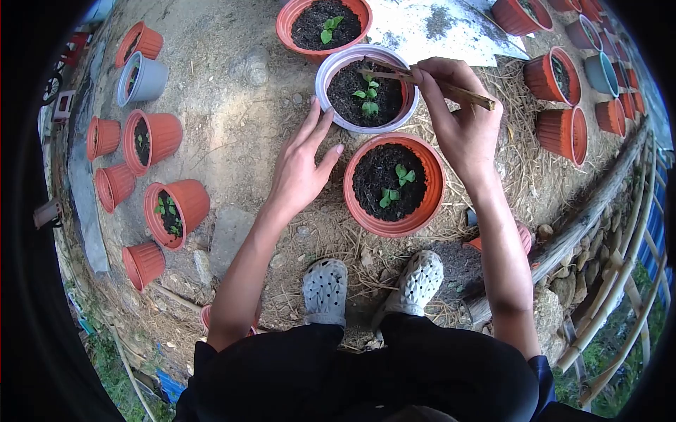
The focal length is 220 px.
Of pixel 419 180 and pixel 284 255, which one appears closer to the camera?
pixel 419 180

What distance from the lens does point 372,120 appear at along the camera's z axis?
0.360 meters

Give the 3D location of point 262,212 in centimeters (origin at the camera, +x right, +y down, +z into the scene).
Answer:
(-12.6, -0.6, 29.8)

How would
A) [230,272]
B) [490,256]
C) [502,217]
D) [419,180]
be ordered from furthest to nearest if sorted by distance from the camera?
[419,180] > [230,272] > [490,256] > [502,217]

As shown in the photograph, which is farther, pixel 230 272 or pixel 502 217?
pixel 230 272

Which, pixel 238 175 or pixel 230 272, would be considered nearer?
pixel 230 272

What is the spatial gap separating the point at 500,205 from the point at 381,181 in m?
0.220

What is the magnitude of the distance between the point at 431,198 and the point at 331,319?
13.74 inches

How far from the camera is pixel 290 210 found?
29.9 centimetres

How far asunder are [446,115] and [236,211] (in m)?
0.491

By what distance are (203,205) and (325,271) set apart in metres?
0.347

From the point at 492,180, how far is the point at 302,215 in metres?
0.409

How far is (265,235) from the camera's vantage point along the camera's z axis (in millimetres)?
292

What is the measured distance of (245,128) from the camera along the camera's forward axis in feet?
1.515

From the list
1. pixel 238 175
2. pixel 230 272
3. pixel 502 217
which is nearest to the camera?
pixel 502 217

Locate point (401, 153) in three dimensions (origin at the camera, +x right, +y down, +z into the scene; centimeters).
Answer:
(9.4, -11.5, 37.6)

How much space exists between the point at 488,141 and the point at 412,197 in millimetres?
232

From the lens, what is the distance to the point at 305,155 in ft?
0.957

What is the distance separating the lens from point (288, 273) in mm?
552

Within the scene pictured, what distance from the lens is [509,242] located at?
225 mm

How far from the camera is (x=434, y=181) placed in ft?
1.212

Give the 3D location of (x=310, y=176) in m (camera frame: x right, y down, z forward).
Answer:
(-0.056, -0.056, 0.300)

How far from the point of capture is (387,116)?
0.365 m
